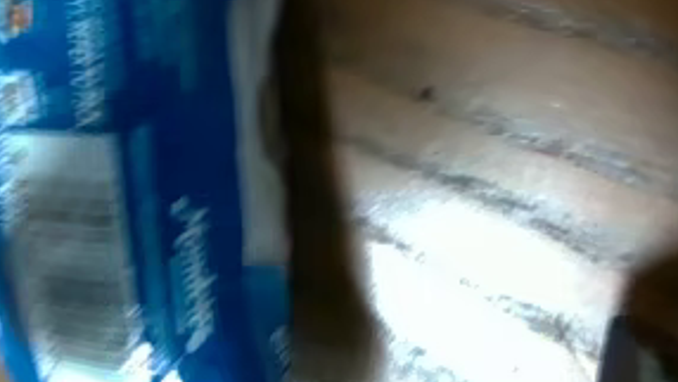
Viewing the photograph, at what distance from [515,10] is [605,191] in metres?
0.024

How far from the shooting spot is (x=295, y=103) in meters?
0.107

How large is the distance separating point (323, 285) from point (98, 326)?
0.038m

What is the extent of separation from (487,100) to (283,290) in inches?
1.41

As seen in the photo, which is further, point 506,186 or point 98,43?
point 506,186

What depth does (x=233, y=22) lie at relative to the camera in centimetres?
8.6

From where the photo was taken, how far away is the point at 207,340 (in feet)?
0.303

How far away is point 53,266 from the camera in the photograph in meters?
0.090

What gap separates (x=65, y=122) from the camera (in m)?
0.082

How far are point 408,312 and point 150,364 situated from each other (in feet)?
0.131

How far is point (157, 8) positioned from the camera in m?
0.079

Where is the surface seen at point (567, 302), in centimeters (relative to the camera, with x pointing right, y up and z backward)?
(2.9, -1.4, -10.5)

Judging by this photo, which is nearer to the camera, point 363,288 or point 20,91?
point 20,91

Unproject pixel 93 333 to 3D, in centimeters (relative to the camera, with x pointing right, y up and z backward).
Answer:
(-3.0, -1.7, -9.2)

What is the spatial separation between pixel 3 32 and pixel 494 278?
0.070 m

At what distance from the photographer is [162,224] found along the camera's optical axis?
0.087m

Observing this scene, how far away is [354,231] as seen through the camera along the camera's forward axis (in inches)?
4.43

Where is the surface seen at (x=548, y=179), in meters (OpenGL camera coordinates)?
(0.026, 0.002, -0.099)

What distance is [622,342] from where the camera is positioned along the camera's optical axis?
92mm
